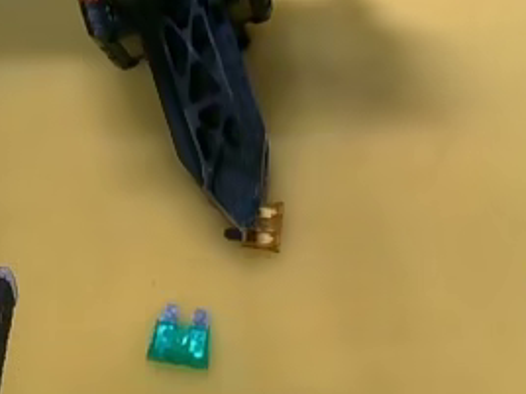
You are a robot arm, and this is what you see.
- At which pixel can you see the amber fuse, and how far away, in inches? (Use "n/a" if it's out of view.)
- (265, 234), 9.8 inches
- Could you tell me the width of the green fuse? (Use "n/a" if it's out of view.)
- 0.7 inches.
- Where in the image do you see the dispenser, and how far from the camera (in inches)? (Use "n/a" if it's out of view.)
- n/a
